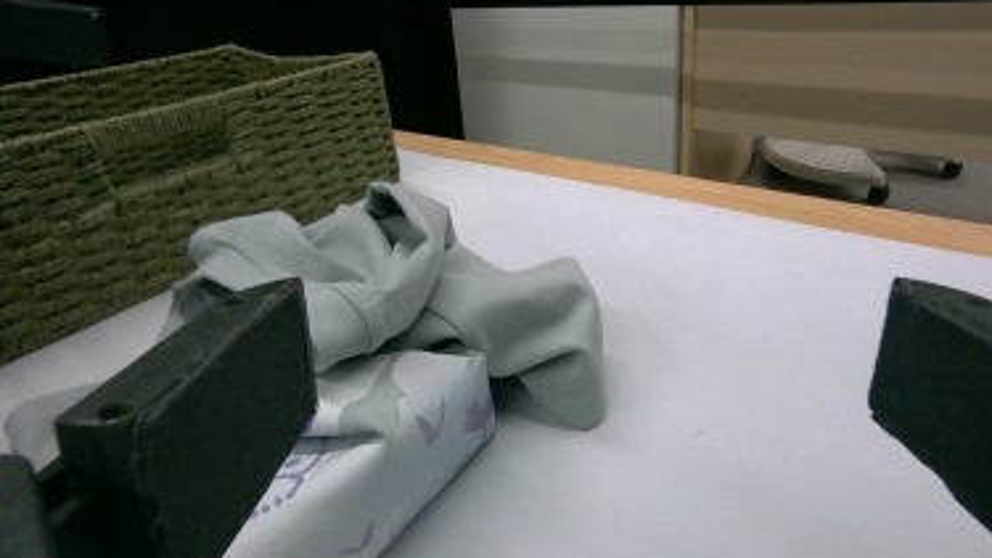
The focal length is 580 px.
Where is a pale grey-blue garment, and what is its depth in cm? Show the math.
Position in the image: (406, 292)
Opposite edges: (190, 240), (601, 331)
Span in pixels = sqrt((601 - 190)^2 + (331 - 240)^2) = 421 px
Real span: about 17.6 cm
Depth = focal length * real span / span in pixels = 580 * 17.6 / 421 = 24.2 cm
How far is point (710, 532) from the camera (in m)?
0.205
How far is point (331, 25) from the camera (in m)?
1.455
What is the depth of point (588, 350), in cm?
24.7
